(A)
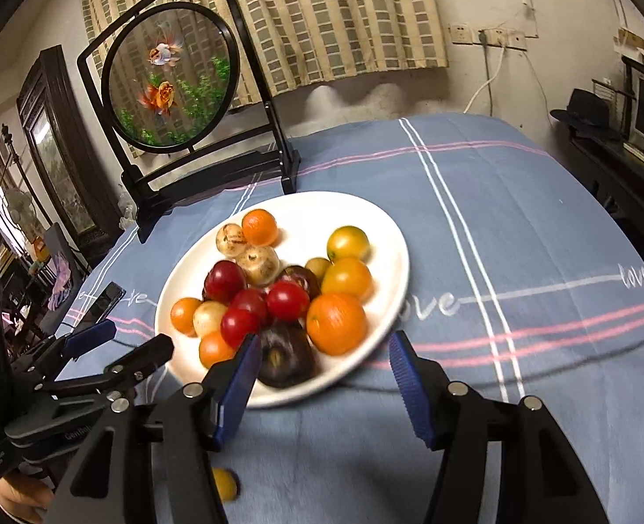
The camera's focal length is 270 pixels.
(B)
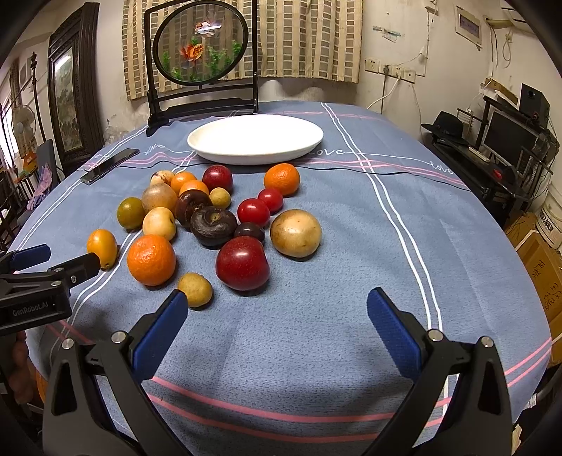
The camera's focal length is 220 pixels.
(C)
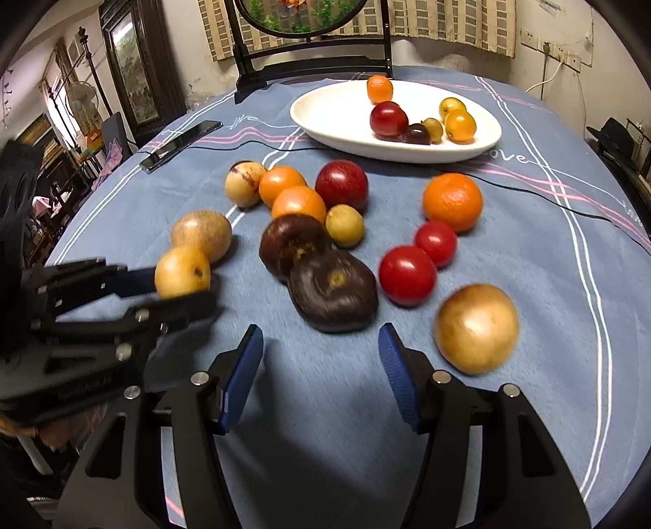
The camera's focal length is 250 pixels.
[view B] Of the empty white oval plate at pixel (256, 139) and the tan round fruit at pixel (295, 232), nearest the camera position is the tan round fruit.
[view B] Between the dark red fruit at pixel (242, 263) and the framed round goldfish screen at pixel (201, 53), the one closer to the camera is the dark red fruit.
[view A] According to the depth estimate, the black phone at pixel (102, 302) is 350 millimetres from the camera.
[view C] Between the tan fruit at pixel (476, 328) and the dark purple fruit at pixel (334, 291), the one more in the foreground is the tan fruit.
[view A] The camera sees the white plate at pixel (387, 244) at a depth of 239 millimetres.
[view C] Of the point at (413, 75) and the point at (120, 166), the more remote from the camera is the point at (413, 75).
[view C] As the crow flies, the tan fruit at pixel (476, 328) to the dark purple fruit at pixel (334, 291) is 70 millimetres.
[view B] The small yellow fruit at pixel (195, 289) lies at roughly 146 millimetres from the camera.
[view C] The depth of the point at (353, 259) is 134 millimetres.
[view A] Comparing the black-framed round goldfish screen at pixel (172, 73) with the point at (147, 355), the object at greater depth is the black-framed round goldfish screen at pixel (172, 73).
